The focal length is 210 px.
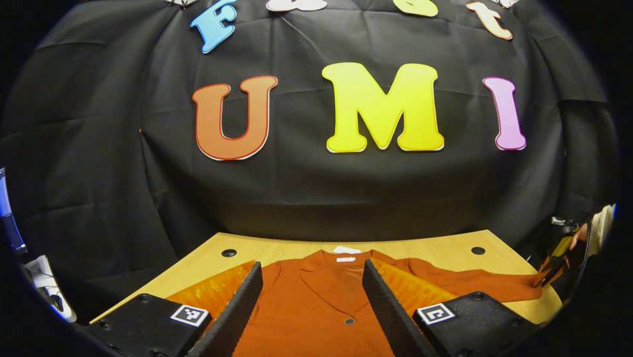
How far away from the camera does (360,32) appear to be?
50.8 cm

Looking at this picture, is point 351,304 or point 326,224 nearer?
point 351,304

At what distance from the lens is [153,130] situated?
0.61 metres

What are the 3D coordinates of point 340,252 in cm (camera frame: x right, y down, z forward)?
(7.8, 27.2, 64.2)

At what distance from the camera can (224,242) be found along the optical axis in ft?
2.41

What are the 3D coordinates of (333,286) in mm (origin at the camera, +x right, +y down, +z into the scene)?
(41, 300, 453)

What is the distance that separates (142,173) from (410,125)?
3.220 ft

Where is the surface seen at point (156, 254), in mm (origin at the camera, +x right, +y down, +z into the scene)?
(-696, 374, 661)

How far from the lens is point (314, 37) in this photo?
0.53 metres

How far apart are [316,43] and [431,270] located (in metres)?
0.82

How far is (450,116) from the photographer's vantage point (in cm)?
51.3

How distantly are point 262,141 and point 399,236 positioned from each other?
0.58 meters

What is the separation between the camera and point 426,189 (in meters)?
0.58

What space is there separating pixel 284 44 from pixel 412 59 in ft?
1.36

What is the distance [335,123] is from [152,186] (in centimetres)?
75.9

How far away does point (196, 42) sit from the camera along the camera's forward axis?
0.58 m

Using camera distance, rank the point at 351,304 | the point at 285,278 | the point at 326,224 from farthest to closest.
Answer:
the point at 326,224
the point at 285,278
the point at 351,304

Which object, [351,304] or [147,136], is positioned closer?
[351,304]

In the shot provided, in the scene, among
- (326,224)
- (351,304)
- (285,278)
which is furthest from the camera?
(326,224)

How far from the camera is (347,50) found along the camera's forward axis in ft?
1.72

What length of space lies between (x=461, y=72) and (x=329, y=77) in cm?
44.2

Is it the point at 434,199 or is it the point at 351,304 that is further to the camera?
the point at 434,199

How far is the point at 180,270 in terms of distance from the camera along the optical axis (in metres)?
0.48
